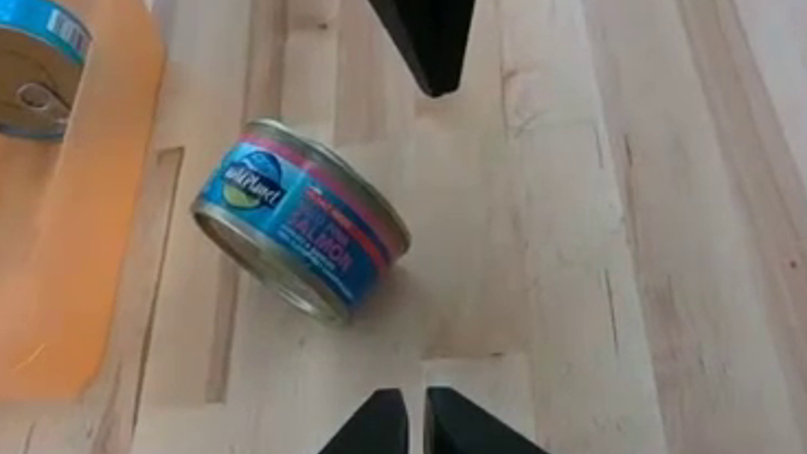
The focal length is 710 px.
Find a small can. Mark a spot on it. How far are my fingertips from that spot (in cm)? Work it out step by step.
Where the fingertips would meet: at (416, 413), depth ≈ 11.0 cm
Small can: at (292, 213), depth ≈ 25.7 cm
Ahead = object depth - fingertip depth = 25.7 - 11.0 = 14.7 cm
Right of the fingertips ≈ -3.1 cm
Down from the fingertips ≈ -4.6 cm
Distance = √(ahead² + right² + down²) = √(14.7² + (-3.1)² + (-4.6)²) = 15.7 cm
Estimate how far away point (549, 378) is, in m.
0.280
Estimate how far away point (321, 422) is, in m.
0.297
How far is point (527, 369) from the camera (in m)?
0.284
